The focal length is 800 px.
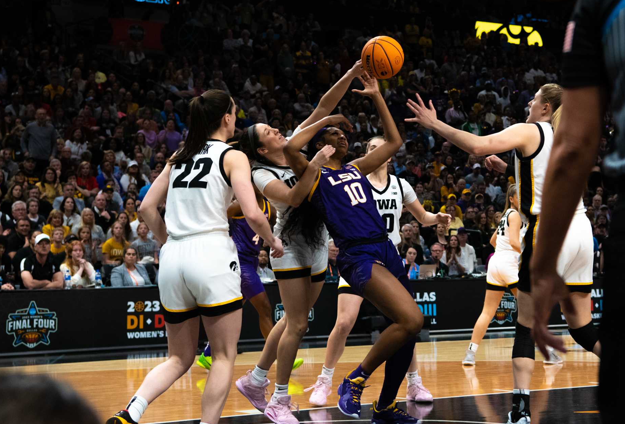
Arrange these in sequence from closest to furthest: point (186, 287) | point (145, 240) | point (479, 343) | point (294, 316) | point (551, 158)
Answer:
1. point (551, 158)
2. point (186, 287)
3. point (294, 316)
4. point (479, 343)
5. point (145, 240)

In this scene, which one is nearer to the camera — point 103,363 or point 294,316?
point 294,316

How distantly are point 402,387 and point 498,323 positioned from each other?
7.32 m

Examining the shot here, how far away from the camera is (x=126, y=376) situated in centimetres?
920

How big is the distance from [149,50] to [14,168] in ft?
28.2

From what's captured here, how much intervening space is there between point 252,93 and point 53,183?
6900 millimetres

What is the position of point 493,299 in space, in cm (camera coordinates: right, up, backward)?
(231, -111, -1015)

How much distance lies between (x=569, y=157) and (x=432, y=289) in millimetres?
12149

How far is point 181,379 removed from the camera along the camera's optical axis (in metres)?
9.08

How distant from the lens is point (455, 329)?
14222 mm

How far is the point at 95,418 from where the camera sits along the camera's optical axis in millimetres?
778

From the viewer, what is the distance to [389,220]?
753 centimetres

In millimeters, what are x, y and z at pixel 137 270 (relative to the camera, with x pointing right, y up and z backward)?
(-2694, -895, -12345)

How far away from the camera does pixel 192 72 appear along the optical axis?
19.6 metres

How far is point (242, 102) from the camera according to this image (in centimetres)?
1930

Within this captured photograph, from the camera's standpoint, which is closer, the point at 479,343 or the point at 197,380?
the point at 197,380

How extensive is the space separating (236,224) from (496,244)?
3784 millimetres

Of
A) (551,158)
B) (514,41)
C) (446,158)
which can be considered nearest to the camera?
(551,158)

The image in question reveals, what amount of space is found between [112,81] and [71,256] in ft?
23.8

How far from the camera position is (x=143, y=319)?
481 inches

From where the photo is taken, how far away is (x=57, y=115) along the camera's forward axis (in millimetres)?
16447

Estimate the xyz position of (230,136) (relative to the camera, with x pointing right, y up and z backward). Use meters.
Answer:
(-0.53, 0.49, -5.16)

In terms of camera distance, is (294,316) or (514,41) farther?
(514,41)
